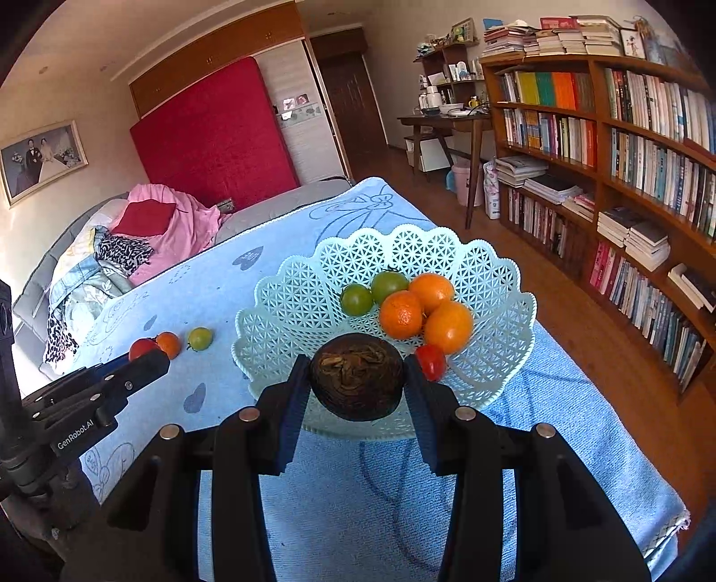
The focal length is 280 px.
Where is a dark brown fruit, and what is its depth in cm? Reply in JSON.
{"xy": [356, 377], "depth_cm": 10.3}
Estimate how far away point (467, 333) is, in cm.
18.4
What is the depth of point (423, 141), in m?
2.387
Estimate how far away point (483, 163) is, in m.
1.702
